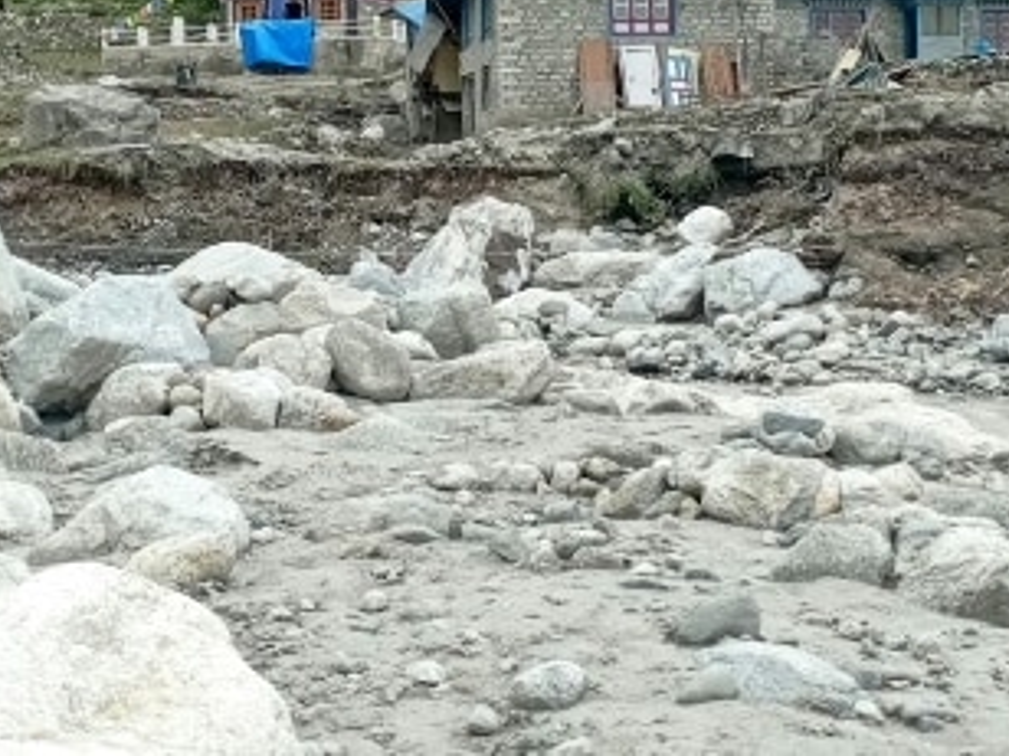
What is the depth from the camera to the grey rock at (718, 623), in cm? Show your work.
Edges: (663, 630), (761, 613)
True size across the view: about 28.0 cm
Apparent size = sqrt((761 - 663)^2 + (630 - 613)^2) = 99 px
Focal length: about 2160 px
Depth = focal length * true size / apparent size = 2160 * 28.0 / 99 = 610.9 cm
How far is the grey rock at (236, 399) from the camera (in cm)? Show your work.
Edges: (201, 396), (283, 396)
True size across the view: about 38.5 cm
Apparent size = 283 - 201 = 82 px
Depth = focal length * true size / apparent size = 2160 * 38.5 / 82 = 1014.1 cm
